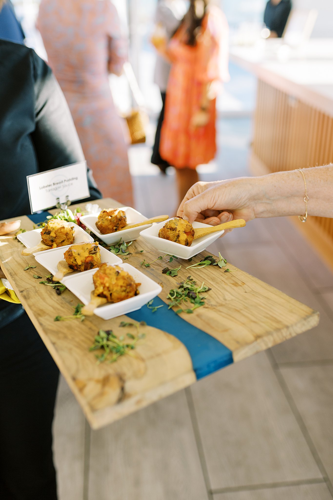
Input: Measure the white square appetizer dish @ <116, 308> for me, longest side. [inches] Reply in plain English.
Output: The longest measurement of the white square appetizer dish @ <116, 308> is around 3.6 in.
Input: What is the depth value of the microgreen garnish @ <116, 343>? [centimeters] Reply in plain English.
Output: Relative to the camera, the microgreen garnish @ <116, 343> sits at a depth of 55.0 cm.
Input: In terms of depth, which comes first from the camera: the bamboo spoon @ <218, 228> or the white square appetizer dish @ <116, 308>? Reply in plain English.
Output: Between the bamboo spoon @ <218, 228> and the white square appetizer dish @ <116, 308>, the lens is nearest to the white square appetizer dish.
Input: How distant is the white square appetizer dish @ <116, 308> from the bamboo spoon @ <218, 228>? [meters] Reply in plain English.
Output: The direct distance between the bamboo spoon @ <218, 228> and the white square appetizer dish @ <116, 308> works out to 0.192 m.
